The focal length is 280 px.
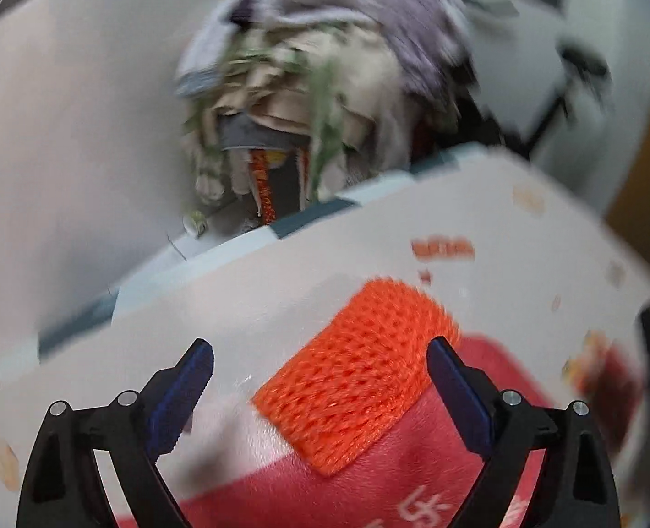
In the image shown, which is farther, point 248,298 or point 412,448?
point 248,298

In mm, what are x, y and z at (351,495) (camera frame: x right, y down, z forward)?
(16, 131, 119)

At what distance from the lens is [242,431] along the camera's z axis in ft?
0.467

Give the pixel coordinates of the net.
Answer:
(356, 369)

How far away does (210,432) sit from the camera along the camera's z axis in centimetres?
13.9

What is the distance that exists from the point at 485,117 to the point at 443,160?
0.588m

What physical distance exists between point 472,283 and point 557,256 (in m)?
0.148

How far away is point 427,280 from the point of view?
0.220 m

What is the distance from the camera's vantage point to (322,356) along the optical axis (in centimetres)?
13.8

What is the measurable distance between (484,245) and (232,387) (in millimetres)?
255

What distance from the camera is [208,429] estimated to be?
0.140m

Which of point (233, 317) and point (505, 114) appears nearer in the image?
point (233, 317)

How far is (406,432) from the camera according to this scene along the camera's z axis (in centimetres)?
14.4

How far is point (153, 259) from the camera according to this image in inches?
33.65

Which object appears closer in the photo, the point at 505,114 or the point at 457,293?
the point at 457,293

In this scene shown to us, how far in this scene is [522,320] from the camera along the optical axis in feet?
0.636

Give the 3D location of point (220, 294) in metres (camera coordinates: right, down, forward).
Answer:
(-0.081, 0.024, 0.207)

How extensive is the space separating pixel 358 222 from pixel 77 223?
0.820 meters
